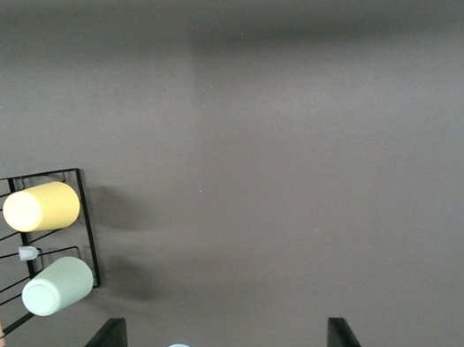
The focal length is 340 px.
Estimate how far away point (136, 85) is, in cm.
58.2
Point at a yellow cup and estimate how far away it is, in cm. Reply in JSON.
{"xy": [49, 206], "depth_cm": 49.5}
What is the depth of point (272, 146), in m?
0.584
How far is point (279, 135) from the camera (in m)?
0.580
